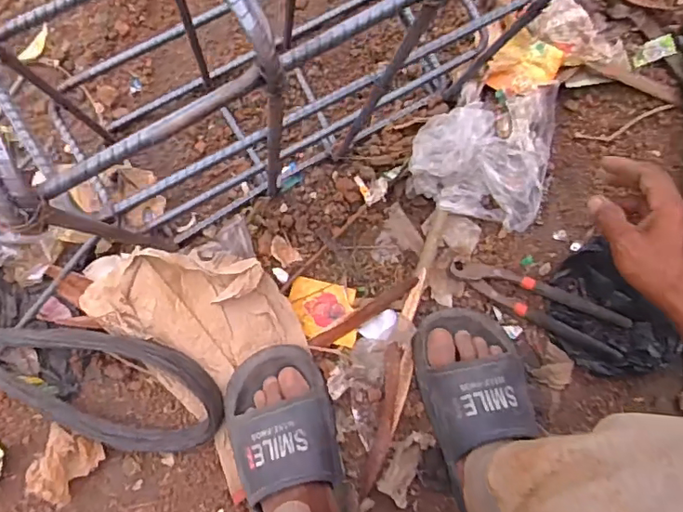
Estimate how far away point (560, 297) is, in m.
0.621
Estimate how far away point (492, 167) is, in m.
0.582
